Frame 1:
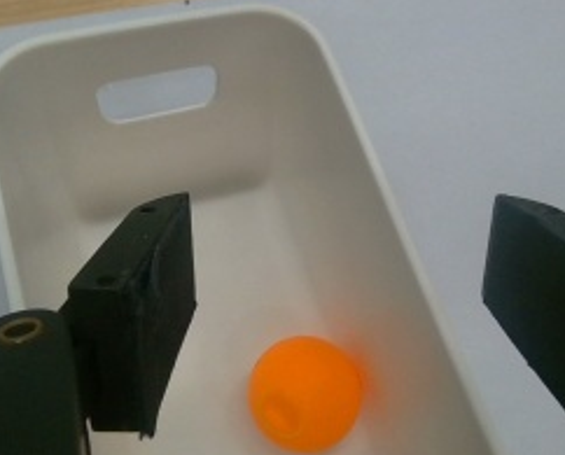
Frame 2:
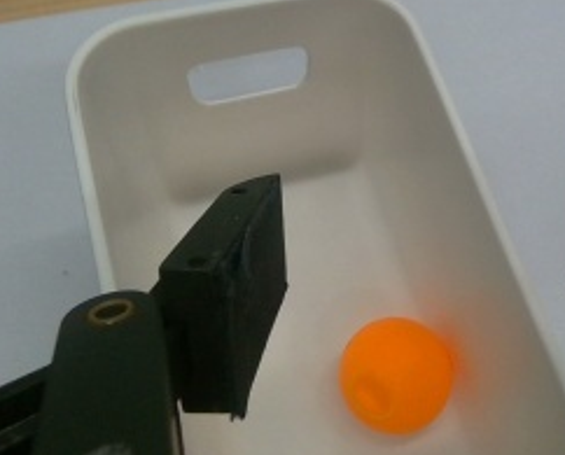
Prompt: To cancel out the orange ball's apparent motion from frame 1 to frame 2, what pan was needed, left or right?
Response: right

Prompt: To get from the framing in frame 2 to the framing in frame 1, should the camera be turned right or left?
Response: right

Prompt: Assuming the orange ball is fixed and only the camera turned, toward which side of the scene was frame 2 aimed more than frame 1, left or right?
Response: left

